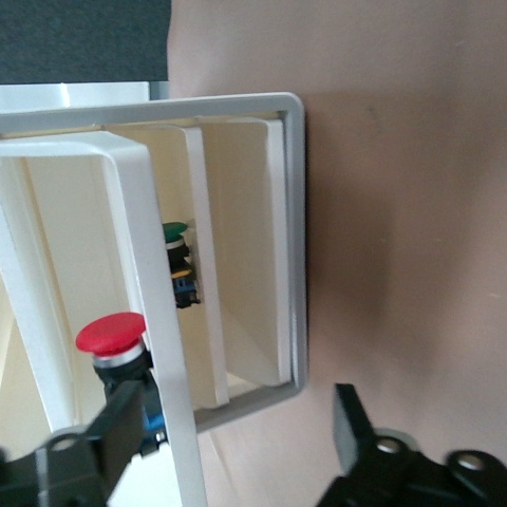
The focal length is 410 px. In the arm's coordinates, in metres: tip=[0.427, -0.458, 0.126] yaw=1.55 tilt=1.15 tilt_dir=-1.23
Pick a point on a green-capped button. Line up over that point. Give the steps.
Green-capped button: pixel (176, 235)
Where the gripper would land: (466, 329)
Gap right in the image: about -0.235 m
Gap up in the image: about -0.008 m (measured in the arm's xy plane; from this camera angle, the point appears above the landing spot)
Image right, in the arm's axes = (cos(yaw), sin(yaw)) = (cos(1.55), sin(1.55)) = (0.021, 1.000)
Image up, in the arm's axes = (-sin(yaw), cos(yaw)) = (-1.000, 0.021)
Move = gap right * image right + gap up * image up = -0.235 * (0.021, 1.000) + (-0.008) * (-1.000, 0.021) = (0.003, -0.235) m
Goal = tip + move = (0.427, -0.458) + (0.003, -0.235) = (0.430, -0.693) m
Distance to move = sqrt(0.003^2 + (-0.235)^2) = 0.235 m
Lined up to begin with (within 0.02 m)? 0.235 >= 0.02, so no
